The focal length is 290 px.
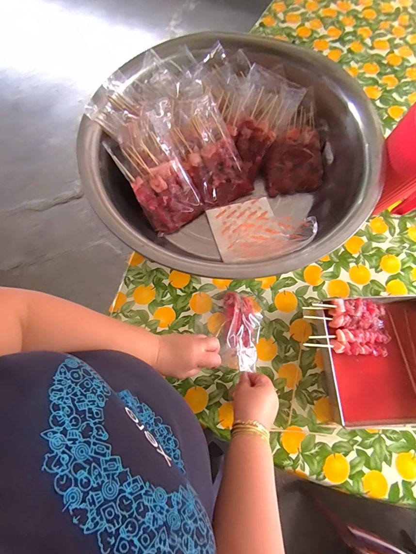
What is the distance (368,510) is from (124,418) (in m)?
1.421

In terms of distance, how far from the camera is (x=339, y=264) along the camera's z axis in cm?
65.4

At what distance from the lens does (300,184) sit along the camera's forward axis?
0.691 meters

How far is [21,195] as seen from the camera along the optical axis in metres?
1.494

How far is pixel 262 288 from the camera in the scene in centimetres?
63.4

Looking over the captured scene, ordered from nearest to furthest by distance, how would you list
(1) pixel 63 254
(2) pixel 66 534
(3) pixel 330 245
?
(2) pixel 66 534, (3) pixel 330 245, (1) pixel 63 254

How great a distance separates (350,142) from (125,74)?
514 millimetres

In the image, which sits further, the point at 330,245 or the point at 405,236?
the point at 405,236

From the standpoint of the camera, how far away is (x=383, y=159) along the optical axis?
563mm

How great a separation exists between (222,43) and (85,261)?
107.1 centimetres

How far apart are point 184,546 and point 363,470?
0.492m

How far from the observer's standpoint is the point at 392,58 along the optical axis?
0.850 meters

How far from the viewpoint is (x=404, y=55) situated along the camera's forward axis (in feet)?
2.839

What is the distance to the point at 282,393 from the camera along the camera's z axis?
0.569 m

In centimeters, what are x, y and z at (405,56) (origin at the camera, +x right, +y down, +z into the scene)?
(59.2, -66.4, 86.4)

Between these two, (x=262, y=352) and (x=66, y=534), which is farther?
(x=262, y=352)

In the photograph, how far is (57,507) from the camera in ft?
0.536

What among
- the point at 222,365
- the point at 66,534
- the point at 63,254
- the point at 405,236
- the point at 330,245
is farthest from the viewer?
the point at 63,254

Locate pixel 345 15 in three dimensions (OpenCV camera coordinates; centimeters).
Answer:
(43.5, -82.5, 90.6)

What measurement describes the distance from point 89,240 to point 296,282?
3.661 feet

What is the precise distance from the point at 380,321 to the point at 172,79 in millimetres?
720

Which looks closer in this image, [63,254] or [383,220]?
[383,220]

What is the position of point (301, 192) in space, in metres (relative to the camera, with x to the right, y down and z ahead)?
(0.232, -0.208, 0.711)
